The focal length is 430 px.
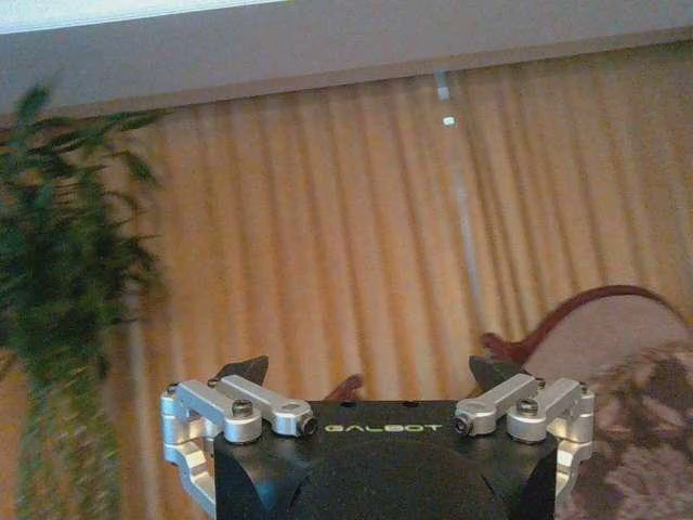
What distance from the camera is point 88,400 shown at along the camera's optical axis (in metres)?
1.516

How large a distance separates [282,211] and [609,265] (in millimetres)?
1778

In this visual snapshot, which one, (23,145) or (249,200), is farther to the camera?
(249,200)

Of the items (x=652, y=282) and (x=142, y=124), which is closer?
(x=142, y=124)

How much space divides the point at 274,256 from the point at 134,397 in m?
0.980

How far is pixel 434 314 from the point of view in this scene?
2196mm

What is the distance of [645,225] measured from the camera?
231.3cm

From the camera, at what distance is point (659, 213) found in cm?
232.2

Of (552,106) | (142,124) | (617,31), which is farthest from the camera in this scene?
(552,106)

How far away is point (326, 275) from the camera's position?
7.216 ft

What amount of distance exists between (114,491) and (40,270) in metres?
0.840

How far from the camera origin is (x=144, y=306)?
2.154 metres

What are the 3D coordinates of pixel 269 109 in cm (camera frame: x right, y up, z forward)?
(-42.7, 84.0, 229.1)

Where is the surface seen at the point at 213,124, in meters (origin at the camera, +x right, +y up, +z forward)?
(-0.719, 0.758, 2.271)

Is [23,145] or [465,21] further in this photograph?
[465,21]

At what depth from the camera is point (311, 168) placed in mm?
2260

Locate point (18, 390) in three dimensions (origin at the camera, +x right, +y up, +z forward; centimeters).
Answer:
(-158.3, -59.9, 203.0)

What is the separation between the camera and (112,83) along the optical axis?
187.0 centimetres

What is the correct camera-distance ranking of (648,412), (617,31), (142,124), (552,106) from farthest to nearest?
(552,106), (617,31), (142,124), (648,412)

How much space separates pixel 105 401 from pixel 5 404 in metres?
0.503

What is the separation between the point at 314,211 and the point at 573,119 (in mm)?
1534

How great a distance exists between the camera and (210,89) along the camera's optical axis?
2.099m

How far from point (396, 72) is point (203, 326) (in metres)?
1.655
